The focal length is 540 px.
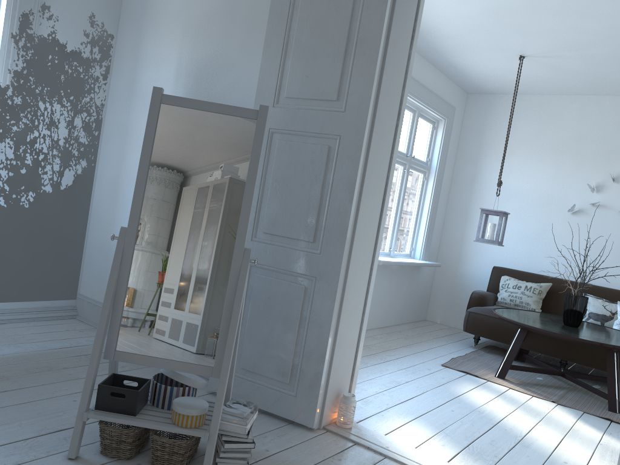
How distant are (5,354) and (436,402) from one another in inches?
103

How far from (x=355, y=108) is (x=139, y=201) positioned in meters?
1.12

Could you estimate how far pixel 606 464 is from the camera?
2.94 metres

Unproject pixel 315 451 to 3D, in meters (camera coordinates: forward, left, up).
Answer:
(2.49, -0.03, -0.97)

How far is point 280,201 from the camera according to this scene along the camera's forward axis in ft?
9.21

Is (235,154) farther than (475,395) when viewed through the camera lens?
No

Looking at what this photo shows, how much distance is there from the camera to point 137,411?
84.2 inches

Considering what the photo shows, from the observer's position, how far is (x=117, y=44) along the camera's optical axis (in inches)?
156

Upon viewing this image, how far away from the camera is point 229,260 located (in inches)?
87.2

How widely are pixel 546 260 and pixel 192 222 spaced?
4.81 m

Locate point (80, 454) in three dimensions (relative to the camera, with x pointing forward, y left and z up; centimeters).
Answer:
(211, 90, -83)

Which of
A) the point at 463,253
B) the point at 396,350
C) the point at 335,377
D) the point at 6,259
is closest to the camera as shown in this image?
the point at 335,377

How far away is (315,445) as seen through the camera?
2552 millimetres

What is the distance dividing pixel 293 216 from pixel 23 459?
5.13 feet

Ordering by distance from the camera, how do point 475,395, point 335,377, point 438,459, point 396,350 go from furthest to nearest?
point 396,350, point 475,395, point 335,377, point 438,459

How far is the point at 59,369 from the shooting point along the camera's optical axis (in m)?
2.97

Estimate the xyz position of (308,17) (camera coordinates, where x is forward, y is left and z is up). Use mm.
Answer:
(2757, 8, 1153)

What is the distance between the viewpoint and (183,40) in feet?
11.6

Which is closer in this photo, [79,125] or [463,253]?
[79,125]

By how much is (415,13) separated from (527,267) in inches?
157

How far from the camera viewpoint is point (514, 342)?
14.5ft

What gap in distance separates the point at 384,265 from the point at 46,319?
3.16 meters
